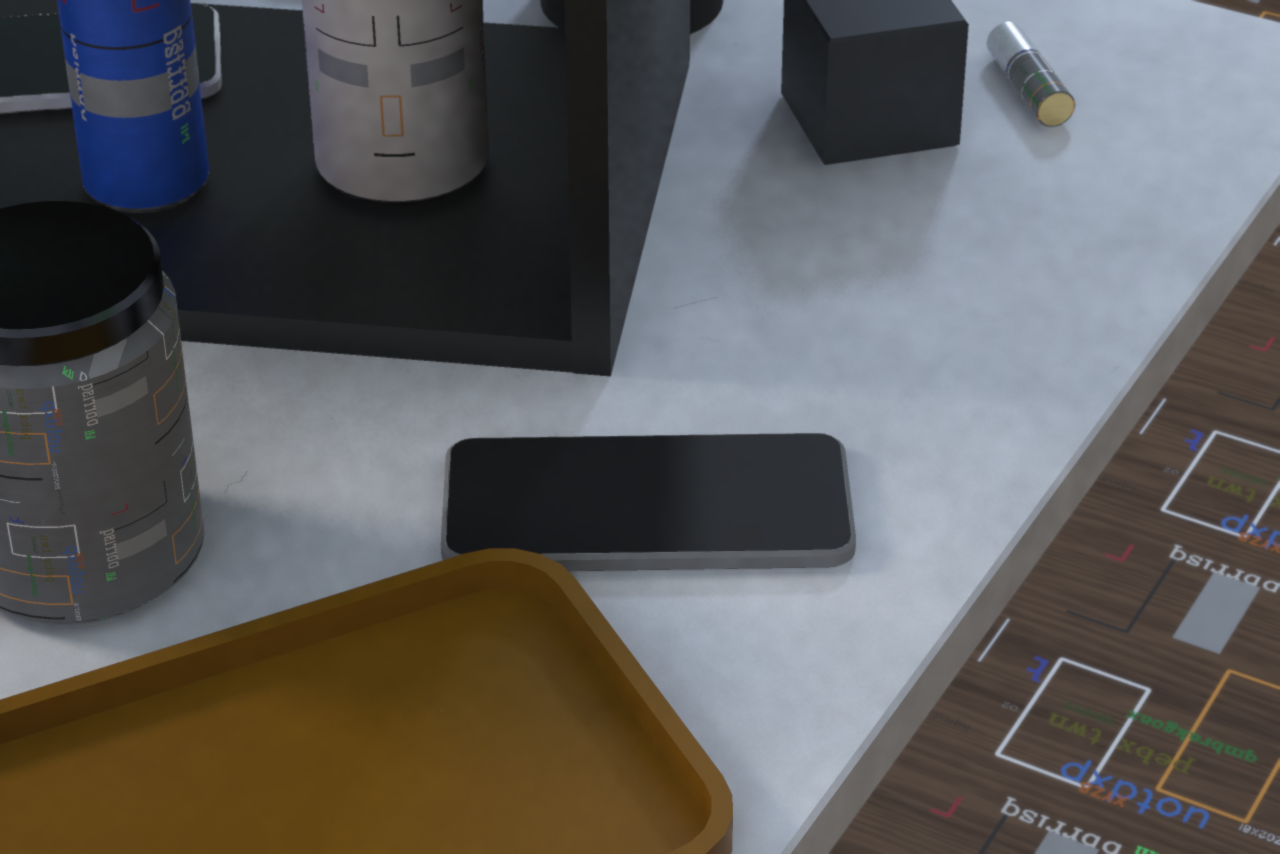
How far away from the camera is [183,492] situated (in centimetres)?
102.1

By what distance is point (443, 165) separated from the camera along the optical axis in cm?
120.3

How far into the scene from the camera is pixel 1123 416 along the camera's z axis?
1142mm

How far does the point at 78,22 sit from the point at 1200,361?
170.7 centimetres

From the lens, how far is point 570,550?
3.424 ft

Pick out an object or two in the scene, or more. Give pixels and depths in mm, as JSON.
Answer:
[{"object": "phone", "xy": [653, 500], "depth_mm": 1066}]

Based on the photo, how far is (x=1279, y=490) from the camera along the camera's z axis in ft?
8.312

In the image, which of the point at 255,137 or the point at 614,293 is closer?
the point at 614,293

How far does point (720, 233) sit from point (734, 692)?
0.940 ft

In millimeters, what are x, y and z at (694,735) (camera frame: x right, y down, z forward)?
(18, 104, 978)

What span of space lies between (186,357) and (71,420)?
18.9cm

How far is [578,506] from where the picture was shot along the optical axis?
1064 mm

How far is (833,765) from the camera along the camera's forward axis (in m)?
0.966

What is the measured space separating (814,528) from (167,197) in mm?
328

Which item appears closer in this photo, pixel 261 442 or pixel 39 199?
pixel 261 442

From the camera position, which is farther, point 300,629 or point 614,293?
point 614,293

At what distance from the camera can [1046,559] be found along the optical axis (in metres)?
2.460

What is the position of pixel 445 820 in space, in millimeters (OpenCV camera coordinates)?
(-63, 128, 942)
